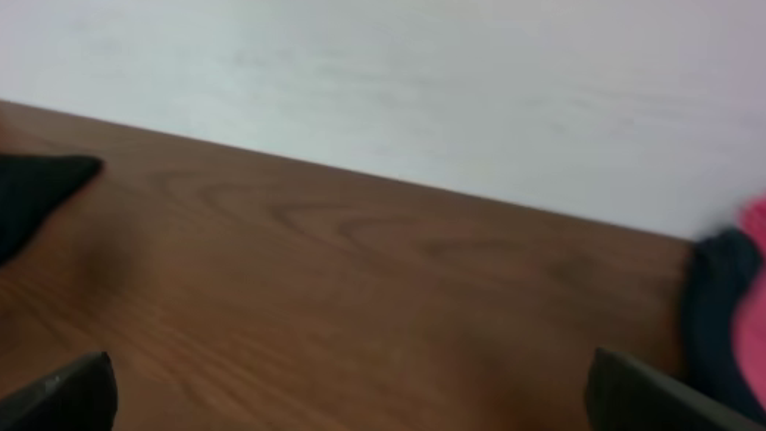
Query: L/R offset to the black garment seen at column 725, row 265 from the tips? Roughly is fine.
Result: right 29 cm
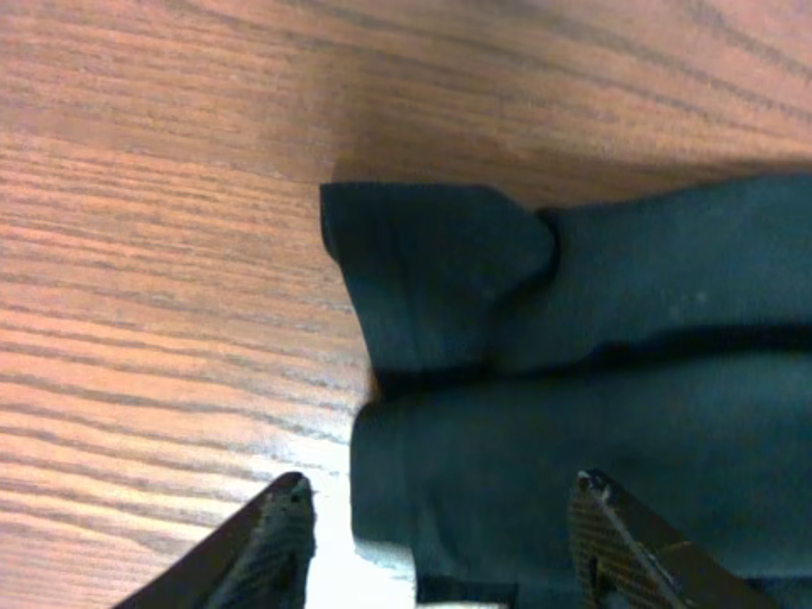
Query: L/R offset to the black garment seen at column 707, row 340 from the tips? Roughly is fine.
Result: right 10 cm
